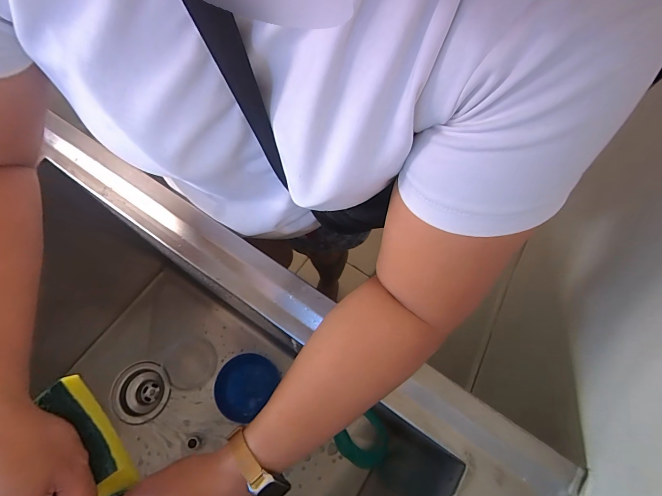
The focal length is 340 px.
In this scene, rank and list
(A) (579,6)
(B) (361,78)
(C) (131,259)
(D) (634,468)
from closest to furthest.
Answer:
1. (A) (579,6)
2. (B) (361,78)
3. (D) (634,468)
4. (C) (131,259)

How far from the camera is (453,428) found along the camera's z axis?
322mm

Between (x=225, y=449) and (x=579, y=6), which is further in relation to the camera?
(x=225, y=449)

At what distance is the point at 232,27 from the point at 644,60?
0.191 metres

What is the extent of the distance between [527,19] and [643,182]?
16.82 inches

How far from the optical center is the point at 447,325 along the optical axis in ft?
0.935

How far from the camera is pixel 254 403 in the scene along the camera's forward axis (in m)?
0.665

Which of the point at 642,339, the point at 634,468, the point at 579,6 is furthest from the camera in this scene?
the point at 642,339

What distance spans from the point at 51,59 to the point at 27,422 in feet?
0.814

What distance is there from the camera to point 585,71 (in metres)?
0.140

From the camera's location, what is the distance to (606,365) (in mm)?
334

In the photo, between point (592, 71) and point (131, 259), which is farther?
point (131, 259)

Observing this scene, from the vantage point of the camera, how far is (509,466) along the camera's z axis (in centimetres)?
30.7

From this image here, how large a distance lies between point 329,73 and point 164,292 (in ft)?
2.348

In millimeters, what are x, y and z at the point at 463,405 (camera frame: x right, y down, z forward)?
(126, 149, 326)

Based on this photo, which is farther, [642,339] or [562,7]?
[642,339]

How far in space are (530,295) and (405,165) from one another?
1.728ft

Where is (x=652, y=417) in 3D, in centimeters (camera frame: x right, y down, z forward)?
(22.9, 12.1, 24.5)

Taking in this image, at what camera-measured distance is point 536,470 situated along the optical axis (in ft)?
1.002

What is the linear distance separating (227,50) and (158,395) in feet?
2.381

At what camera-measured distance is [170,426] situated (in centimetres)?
67.3

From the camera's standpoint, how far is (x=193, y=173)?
0.856 ft

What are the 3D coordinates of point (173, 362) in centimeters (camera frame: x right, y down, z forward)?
(-32.4, 23.7, 70.8)
